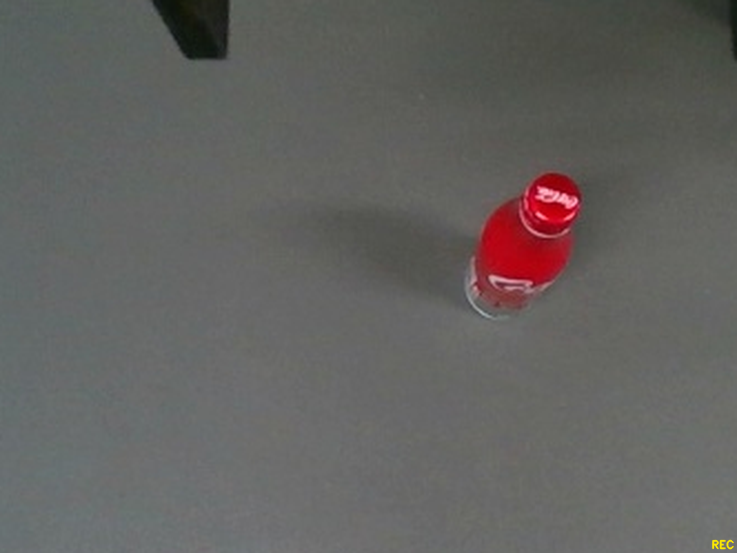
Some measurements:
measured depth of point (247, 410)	59 centimeters
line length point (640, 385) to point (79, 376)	39 centimeters
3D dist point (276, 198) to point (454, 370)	18 centimeters
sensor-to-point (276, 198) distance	62 centimeters
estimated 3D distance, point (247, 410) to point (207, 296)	8 centimeters
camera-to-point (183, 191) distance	63 centimeters
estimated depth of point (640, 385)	58 centimeters
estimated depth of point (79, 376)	60 centimeters
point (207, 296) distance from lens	61 centimeters
